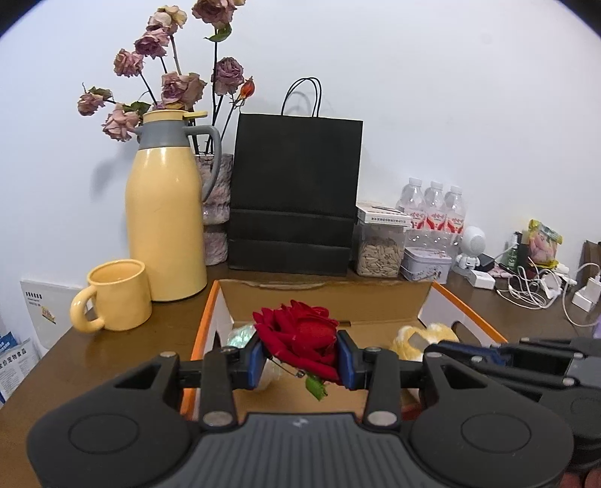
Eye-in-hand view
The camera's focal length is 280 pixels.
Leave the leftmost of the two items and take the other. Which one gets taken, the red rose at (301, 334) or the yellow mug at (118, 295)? The red rose
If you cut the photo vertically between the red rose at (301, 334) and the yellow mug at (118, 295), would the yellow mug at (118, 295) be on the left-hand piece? Yes
